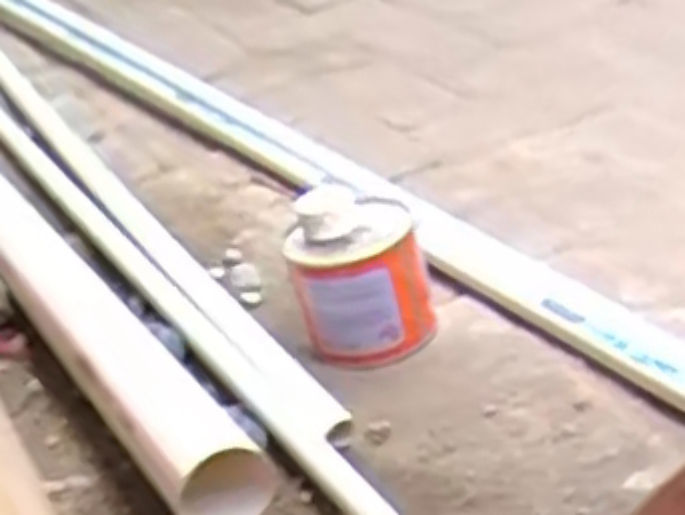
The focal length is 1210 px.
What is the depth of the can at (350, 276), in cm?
89.8
